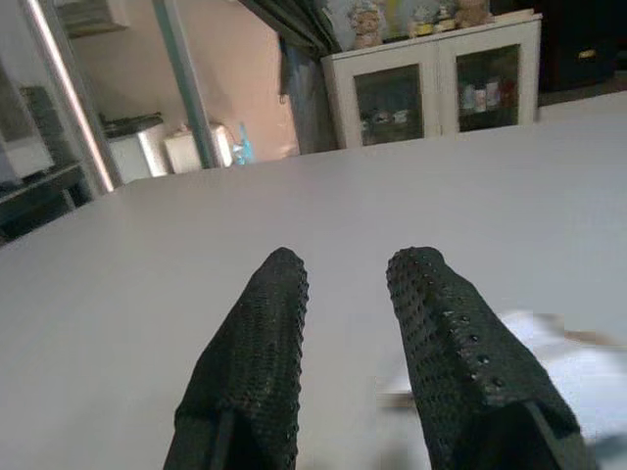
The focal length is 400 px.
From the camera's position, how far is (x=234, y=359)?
6.3 centimetres

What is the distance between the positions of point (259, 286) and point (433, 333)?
34 mm

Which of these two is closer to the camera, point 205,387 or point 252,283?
point 205,387

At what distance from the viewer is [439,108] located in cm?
130.7

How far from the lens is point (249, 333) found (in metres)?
0.067

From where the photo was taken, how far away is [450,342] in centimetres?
6.4

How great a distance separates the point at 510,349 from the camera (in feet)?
0.210

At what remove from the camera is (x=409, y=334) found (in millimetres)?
87

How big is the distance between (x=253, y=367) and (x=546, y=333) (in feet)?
0.585

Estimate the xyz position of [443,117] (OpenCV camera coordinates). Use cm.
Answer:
(42.0, -39.9, 132.0)

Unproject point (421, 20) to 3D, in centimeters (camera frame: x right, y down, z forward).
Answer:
(38.3, -79.5, 144.5)

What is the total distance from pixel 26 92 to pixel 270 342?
4.631 ft

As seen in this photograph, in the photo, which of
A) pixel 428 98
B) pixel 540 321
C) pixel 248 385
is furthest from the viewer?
pixel 428 98

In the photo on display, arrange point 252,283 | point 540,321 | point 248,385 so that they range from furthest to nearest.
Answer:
point 540,321 → point 252,283 → point 248,385

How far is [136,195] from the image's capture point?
73.2cm

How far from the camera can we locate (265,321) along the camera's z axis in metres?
0.069

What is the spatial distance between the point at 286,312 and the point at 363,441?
0.142 metres

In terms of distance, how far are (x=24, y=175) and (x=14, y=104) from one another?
193 millimetres

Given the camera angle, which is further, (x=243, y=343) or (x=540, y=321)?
(x=540, y=321)

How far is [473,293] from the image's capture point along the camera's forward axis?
75 mm

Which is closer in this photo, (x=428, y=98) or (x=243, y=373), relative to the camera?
(x=243, y=373)

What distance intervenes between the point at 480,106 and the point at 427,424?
1.509 m

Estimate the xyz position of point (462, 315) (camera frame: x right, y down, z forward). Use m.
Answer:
(0.025, 0.014, 0.068)
